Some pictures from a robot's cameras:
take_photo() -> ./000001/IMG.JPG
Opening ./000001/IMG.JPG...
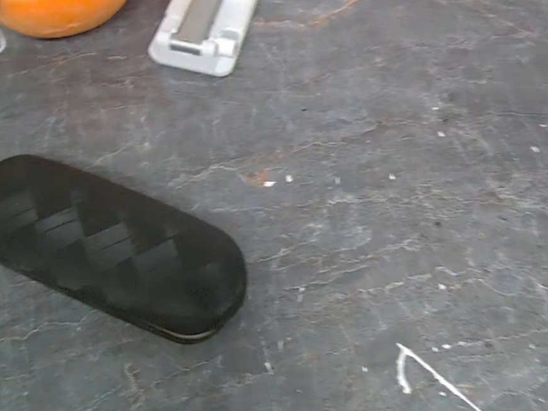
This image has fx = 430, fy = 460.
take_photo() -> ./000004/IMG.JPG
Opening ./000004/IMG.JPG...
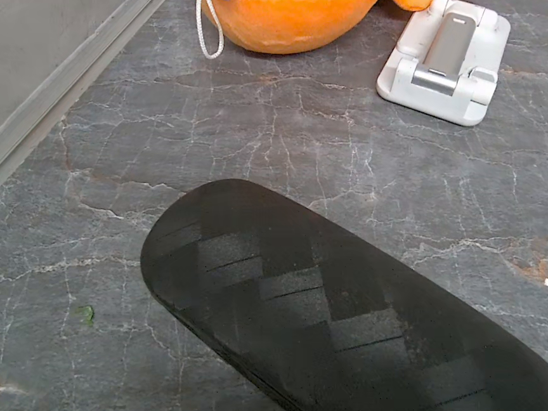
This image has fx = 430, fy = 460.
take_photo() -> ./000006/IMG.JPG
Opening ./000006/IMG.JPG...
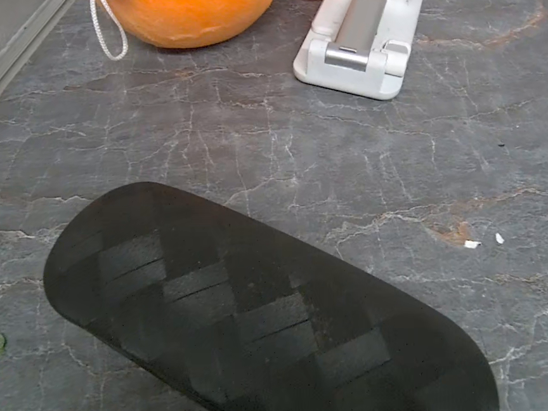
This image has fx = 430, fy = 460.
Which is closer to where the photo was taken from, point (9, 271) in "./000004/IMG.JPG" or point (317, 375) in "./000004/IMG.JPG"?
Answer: point (317, 375) in "./000004/IMG.JPG"
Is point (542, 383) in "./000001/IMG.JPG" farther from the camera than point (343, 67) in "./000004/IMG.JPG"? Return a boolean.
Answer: false
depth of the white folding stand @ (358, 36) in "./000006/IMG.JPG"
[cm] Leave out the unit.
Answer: 24.5
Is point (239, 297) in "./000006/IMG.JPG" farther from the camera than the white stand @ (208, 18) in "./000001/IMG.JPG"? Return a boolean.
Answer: false
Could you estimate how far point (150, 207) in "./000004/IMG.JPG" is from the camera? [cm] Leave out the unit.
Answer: 20.6
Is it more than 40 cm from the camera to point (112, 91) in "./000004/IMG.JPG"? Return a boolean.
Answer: false
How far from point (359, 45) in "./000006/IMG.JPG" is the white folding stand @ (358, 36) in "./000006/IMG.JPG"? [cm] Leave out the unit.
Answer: 0.7
